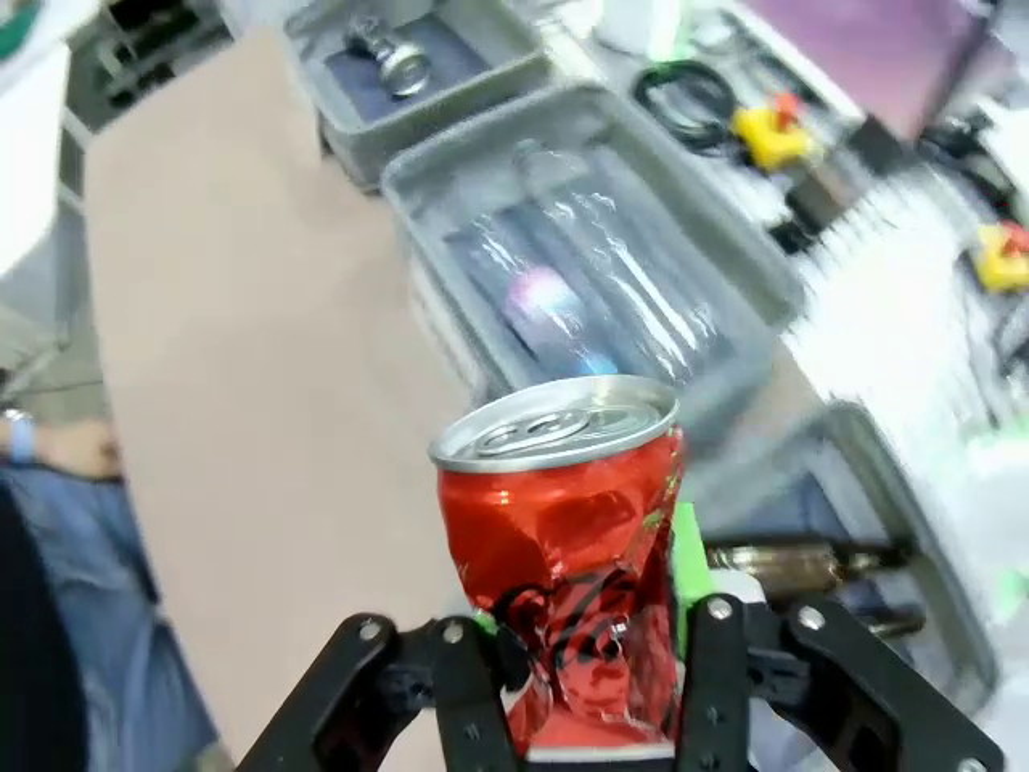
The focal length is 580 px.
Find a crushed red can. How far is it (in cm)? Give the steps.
Location: (563, 473)
Edge pixels: (464, 583), (667, 552)
Size in the image = sqrt((667 - 464)^2 + (583 - 552)^2) = 205 px
Physical size: about 4.2 cm
Depth = focal length * physical size / size in the image = 580 * 4.2 / 205 = 11.9 cm
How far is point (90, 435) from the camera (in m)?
0.48
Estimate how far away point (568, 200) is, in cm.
51.4
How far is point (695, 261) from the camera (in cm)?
47.3
